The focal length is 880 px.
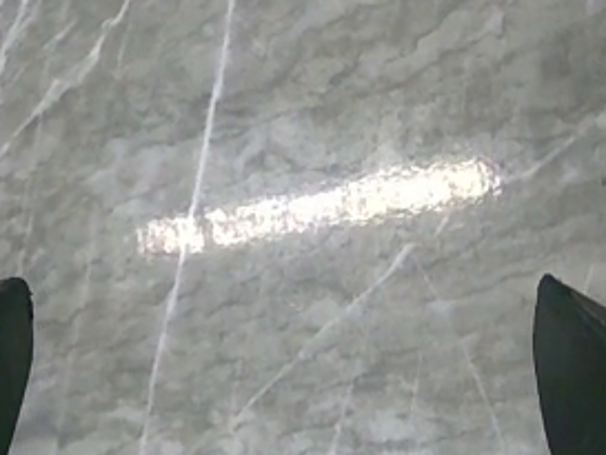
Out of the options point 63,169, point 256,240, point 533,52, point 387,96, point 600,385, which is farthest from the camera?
point 63,169

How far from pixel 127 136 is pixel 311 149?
78 mm

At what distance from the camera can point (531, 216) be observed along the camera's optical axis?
0.263m

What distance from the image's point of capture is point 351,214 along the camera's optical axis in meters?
0.289

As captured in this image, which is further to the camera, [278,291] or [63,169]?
[63,169]

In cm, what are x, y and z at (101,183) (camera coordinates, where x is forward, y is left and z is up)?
(33.5, 7.7, 1.7)

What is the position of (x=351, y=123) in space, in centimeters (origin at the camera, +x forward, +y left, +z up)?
(28.9, -1.6, 3.5)

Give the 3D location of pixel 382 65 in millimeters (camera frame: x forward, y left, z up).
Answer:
(284, -26, 53)

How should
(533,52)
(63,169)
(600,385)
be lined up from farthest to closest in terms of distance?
(63,169), (533,52), (600,385)

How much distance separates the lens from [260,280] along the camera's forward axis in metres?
0.304

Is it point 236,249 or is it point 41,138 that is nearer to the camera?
point 236,249

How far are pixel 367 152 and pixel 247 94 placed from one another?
0.051m

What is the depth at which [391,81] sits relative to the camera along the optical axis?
0.283 meters

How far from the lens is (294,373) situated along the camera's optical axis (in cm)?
29.8

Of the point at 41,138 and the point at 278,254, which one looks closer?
the point at 278,254

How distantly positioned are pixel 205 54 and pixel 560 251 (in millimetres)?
143

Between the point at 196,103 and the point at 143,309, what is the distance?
79 mm

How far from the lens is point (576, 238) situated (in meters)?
0.257

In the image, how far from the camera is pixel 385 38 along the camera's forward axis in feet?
0.933

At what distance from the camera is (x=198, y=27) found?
1.037 ft

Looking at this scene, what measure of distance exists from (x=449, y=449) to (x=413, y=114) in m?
0.106

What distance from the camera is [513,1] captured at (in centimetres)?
26.6

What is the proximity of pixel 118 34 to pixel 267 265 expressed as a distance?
0.357 ft
